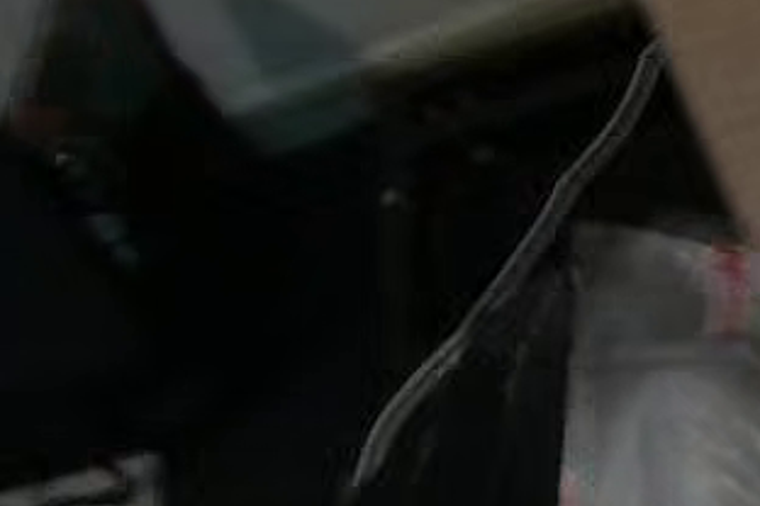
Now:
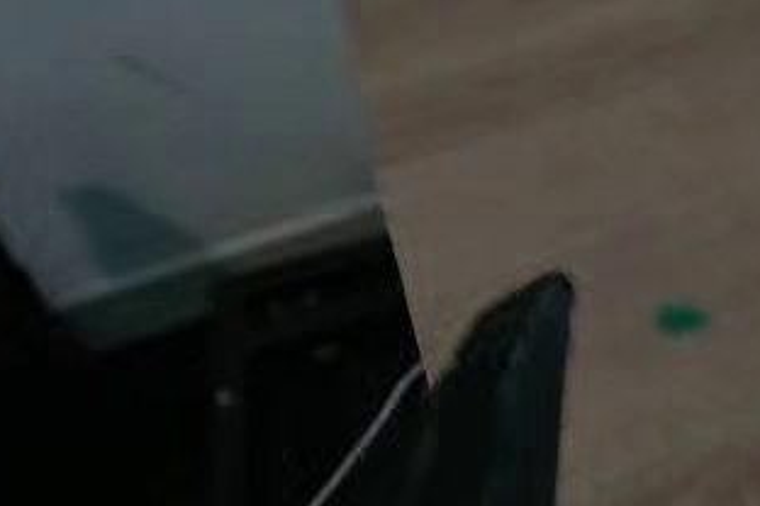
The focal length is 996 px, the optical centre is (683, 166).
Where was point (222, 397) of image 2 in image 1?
[388, 198]
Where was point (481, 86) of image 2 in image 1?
out of view
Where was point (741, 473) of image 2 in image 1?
out of view
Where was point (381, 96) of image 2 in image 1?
out of view
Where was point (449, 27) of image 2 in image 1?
out of view
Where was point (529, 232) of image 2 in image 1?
out of view
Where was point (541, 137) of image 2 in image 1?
out of view
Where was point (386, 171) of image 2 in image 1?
out of view
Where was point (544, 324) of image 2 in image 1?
on the gripper
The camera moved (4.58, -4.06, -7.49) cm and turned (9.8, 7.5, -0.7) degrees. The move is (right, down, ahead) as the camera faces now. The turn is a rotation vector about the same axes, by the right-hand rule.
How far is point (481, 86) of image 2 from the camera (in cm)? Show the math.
Same point in image 1: out of view, so can't triangulate
Estimated depth ≈ 39.0 cm
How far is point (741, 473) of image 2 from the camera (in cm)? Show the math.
Same point in image 1: out of view, so can't triangulate
Estimated depth ≈ 25.3 cm
